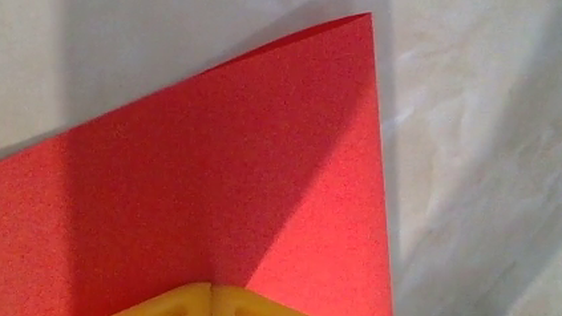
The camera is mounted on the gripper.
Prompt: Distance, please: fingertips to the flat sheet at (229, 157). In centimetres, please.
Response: 3.0 centimetres.

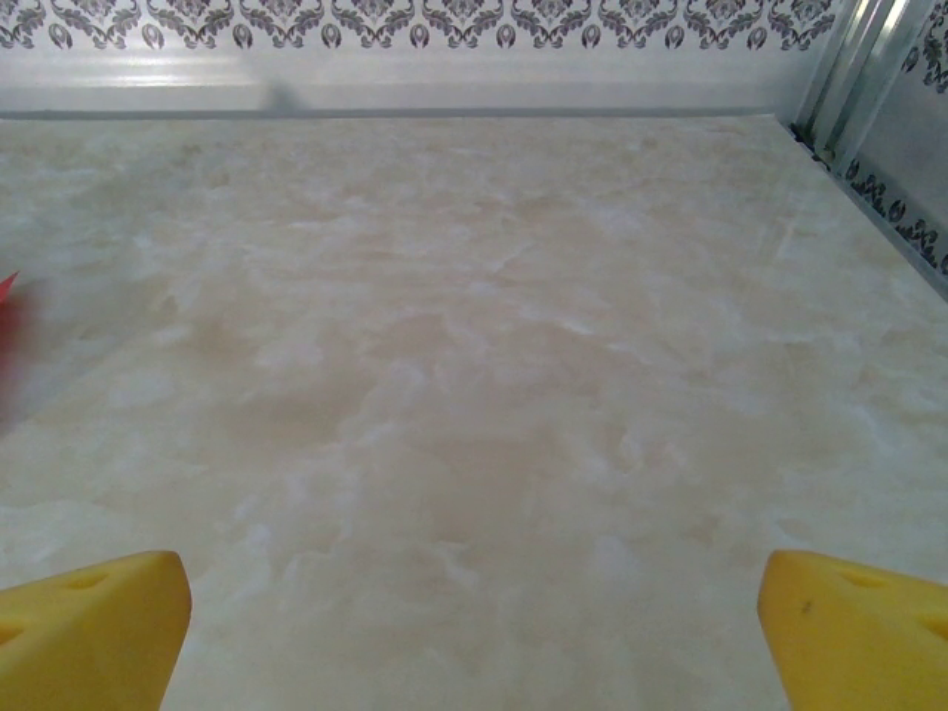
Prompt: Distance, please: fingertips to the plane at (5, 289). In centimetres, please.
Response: 26.5 centimetres.

